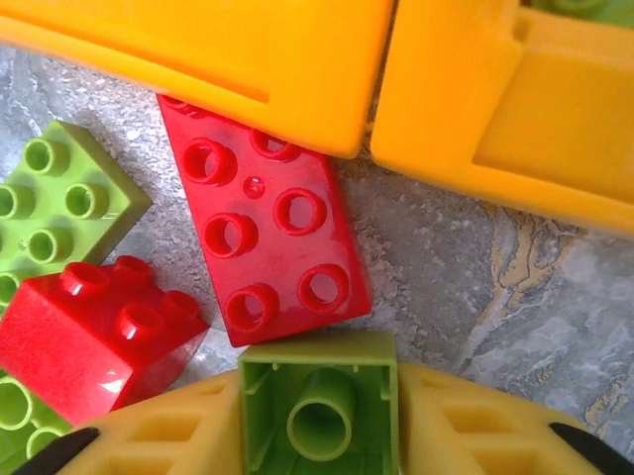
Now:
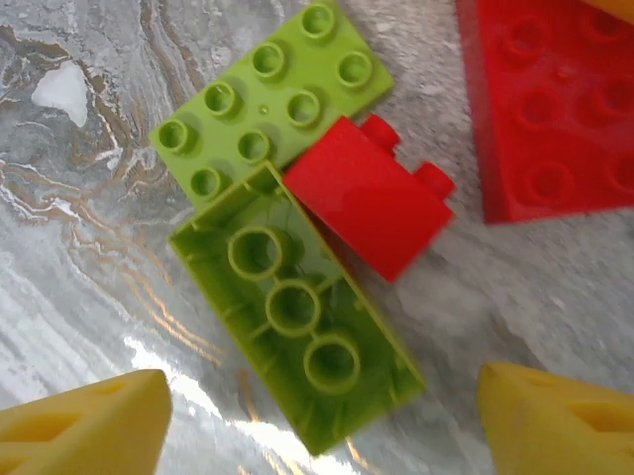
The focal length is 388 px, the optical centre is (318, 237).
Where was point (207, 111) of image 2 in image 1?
out of view
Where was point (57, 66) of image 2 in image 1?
out of view
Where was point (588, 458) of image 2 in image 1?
on the gripper
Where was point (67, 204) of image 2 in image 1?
out of view
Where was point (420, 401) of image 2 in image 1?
out of view
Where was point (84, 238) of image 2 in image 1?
out of view
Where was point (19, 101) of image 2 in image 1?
out of view
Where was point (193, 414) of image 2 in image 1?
out of view
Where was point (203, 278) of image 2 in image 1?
out of view
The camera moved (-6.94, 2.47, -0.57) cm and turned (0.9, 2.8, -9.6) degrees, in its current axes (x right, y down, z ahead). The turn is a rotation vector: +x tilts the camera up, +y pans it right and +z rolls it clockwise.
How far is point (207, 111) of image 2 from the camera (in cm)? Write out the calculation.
In image 1: out of view, so can't triangulate
Depth ≈ 10.4 cm
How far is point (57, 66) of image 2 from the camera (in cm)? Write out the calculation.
In image 1: out of view, so can't triangulate
Depth ≈ 12.4 cm
